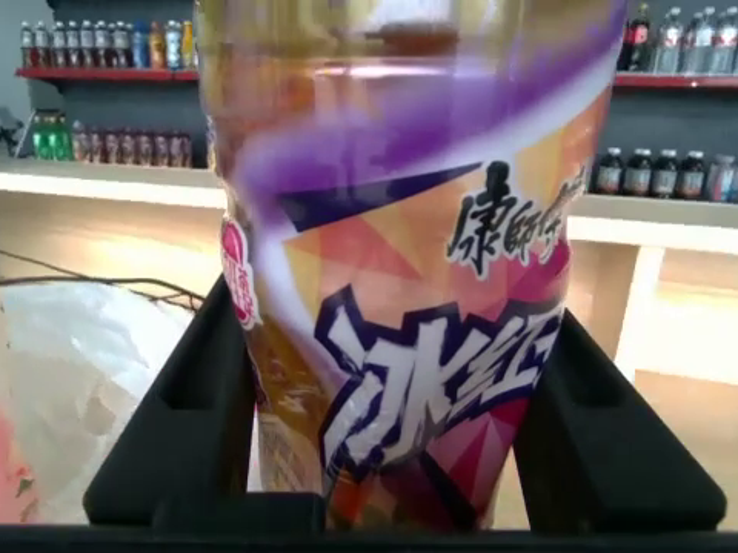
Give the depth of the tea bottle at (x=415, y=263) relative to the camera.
2.6 inches
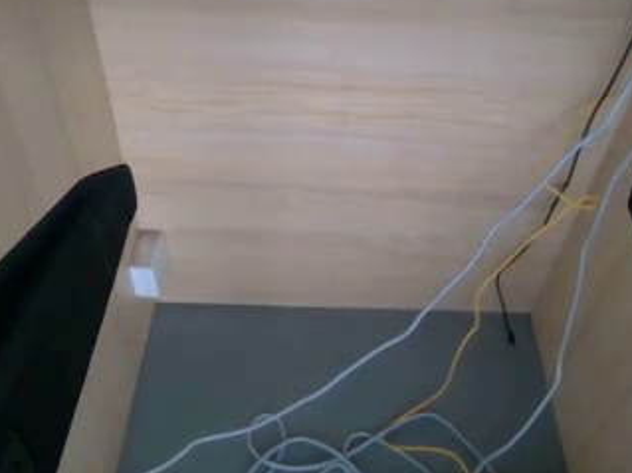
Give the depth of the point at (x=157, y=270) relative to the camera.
42.7 inches
